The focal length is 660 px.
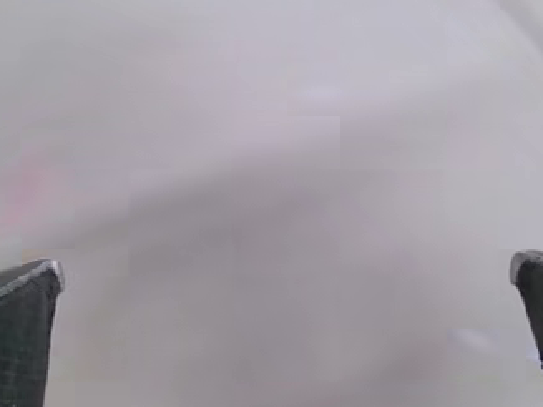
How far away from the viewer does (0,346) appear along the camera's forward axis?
0.242 feet

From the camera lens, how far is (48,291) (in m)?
0.10

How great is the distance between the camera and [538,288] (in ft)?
0.32

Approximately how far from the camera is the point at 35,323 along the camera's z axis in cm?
8.7
